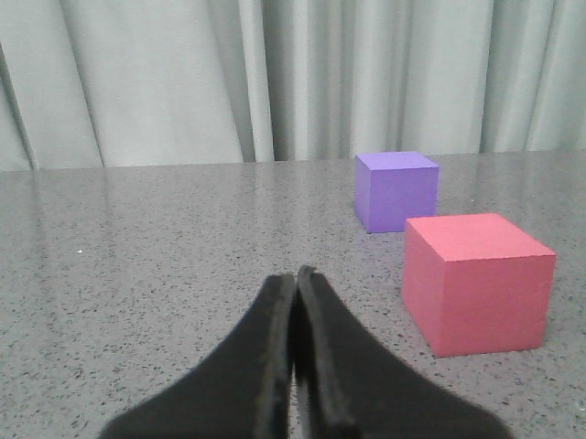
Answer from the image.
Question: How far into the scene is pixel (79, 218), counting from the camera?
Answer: approx. 18.0 inches

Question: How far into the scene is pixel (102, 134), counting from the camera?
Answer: approx. 25.1 inches

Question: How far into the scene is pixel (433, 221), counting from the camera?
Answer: approx. 10.9 inches

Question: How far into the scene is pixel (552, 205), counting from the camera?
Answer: approx. 18.3 inches

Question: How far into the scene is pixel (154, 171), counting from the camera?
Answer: approx. 24.2 inches

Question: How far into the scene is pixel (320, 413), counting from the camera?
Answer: approx. 2.6 inches

